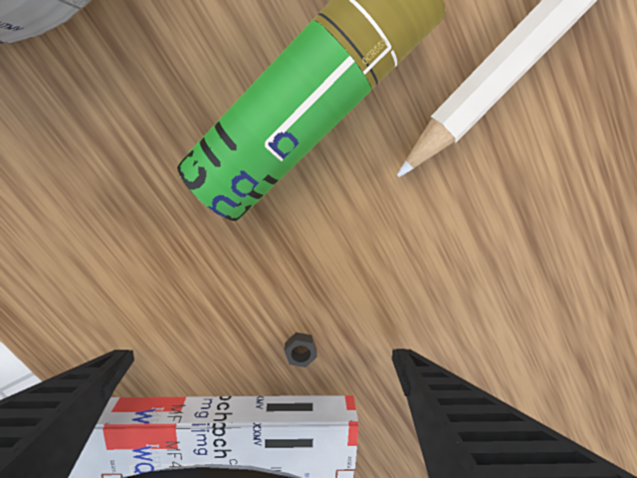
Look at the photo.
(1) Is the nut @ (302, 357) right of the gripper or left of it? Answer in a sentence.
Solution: Pretty sure it's right.
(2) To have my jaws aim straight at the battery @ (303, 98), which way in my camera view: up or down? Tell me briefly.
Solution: Direction: up.
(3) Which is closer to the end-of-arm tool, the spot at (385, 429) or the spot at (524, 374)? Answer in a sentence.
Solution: I'd say the spot at (385, 429).
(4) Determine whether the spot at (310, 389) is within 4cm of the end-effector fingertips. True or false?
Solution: True.
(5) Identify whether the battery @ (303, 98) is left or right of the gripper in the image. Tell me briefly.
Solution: Confirmed: right.
